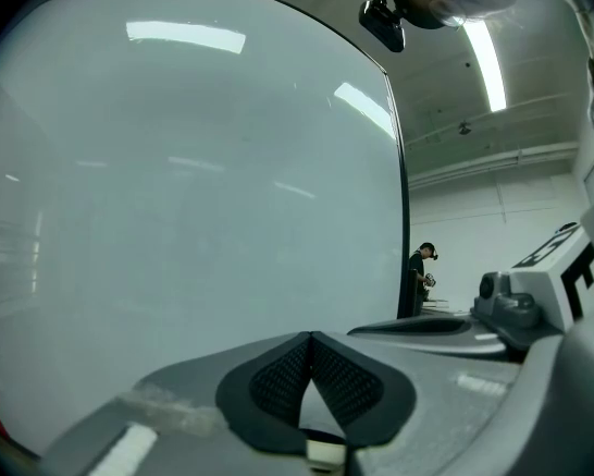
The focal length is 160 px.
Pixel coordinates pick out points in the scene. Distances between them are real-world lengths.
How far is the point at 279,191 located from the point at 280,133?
2.45 inches

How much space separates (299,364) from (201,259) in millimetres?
97

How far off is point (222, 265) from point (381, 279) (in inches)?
7.55

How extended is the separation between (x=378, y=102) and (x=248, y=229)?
1.128 feet

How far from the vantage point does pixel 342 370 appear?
0.07 meters

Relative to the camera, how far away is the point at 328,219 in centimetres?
16.8

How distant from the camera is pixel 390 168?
0.23 m

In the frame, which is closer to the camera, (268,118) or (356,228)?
(268,118)

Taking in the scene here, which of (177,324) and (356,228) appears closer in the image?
(177,324)

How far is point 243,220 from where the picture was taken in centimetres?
12.8

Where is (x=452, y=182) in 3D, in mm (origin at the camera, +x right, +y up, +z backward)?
(2657, 1004, -2110)

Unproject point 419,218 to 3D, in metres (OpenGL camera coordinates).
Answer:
(2.272, 0.390, -2.613)

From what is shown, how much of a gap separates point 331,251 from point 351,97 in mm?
251

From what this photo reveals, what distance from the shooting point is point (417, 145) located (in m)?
2.29

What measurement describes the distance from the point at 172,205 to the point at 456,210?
3.32 m

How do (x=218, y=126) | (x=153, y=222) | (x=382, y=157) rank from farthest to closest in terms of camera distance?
(x=382, y=157) > (x=218, y=126) > (x=153, y=222)

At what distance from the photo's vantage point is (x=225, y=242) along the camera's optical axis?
4.76 inches

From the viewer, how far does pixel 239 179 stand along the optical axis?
129 mm

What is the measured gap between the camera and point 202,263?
11.2cm

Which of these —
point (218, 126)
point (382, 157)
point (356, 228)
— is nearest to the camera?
point (218, 126)

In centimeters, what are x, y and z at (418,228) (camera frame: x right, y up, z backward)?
(223.5, 20.4, -260.4)

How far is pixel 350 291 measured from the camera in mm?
175
